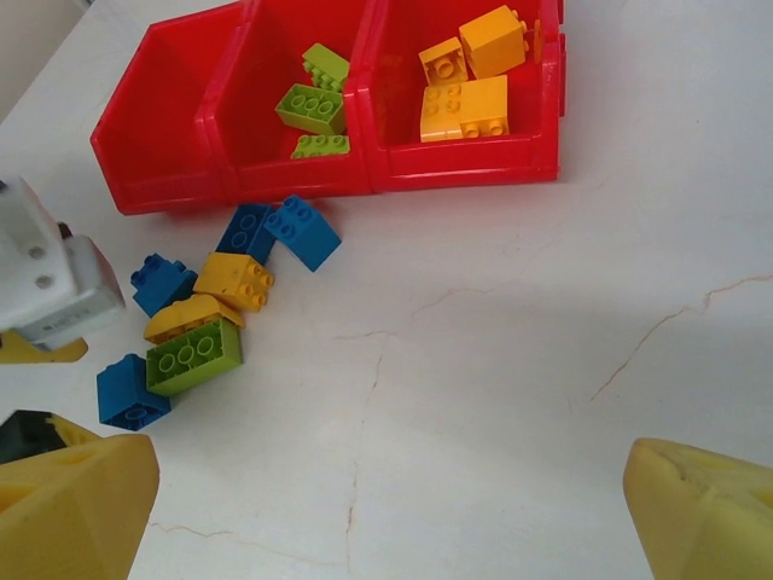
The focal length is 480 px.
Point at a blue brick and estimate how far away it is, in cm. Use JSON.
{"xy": [298, 226], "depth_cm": 32.2}
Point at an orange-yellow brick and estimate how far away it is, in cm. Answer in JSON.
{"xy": [234, 278], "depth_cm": 32.9}
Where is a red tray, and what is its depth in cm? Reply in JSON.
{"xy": [232, 47], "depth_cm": 37.3}
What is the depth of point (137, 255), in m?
0.424
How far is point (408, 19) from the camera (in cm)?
36.0
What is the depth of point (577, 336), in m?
0.266
